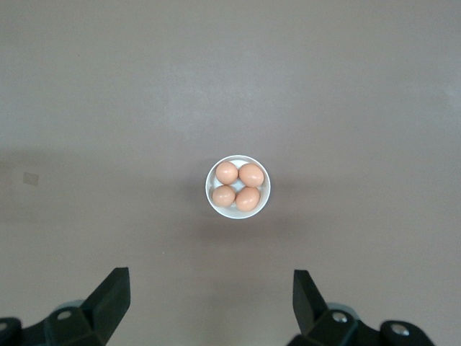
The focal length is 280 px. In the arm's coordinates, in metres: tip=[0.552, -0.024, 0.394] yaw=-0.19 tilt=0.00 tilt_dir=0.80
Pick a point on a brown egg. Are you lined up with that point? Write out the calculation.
Brown egg: pixel (247, 200)
Going straight down, the gripper lands at: (224, 184)
Offset right in the image ≈ 0.042 m
Offset up in the image ≈ -0.029 m
Image right, in the arm's axes = (cos(yaw), sin(yaw)) = (cos(-0.19), sin(-0.19)) = (0.982, -0.189)
Image up, in the arm's axes = (-sin(yaw), cos(yaw)) = (0.189, 0.982)
Move = offset right × image right + offset up × image up = 0.042 × (0.982, -0.189) + (-0.029) × (0.189, 0.982) = (0.036, -0.036) m
New position = tip + move = (0.552, -0.024) + (0.036, -0.036) = (0.588, -0.060) m
Length of the move = √(0.036² + (-0.036)²) = 0.051 m
Lined up (within 0.02 m)? 0.051 ≥ 0.02, so no
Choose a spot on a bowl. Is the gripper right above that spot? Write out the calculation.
Bowl: pixel (229, 212)
Going straight down, the gripper lands at: (224, 184)
Offset right in the image ≈ 0.008 m
Offset up in the image ≈ -0.053 m
Image right, in the arm's axes = (cos(yaw), sin(yaw)) = (cos(-0.19), sin(-0.19)) = (0.982, -0.189)
Image up, in the arm's axes = (-sin(yaw), cos(yaw)) = (0.189, 0.982)
Move = offset right × image right + offset up × image up = 0.008 × (0.982, -0.189) + (-0.053) × (0.189, 0.982) = (-0.002, -0.054) m
New position = tip + move = (0.552, -0.024) + (-0.002, -0.054) = (0.550, -0.078) m
Length of the move = √((-0.002)² + (-0.054)²) = 0.054 m
Lined up (within 0.02 m)? 0.054 ≥ 0.02, so no
